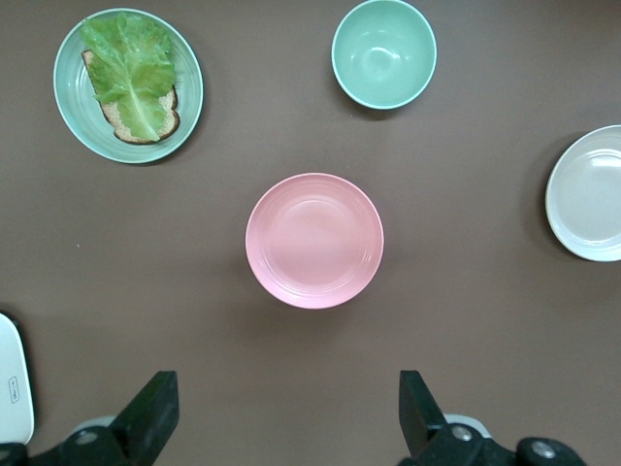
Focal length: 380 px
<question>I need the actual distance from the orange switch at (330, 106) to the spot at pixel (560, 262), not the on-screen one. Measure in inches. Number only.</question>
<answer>Can't see any orange switch.</answer>
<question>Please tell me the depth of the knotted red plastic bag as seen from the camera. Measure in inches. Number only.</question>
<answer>Not visible.</answer>
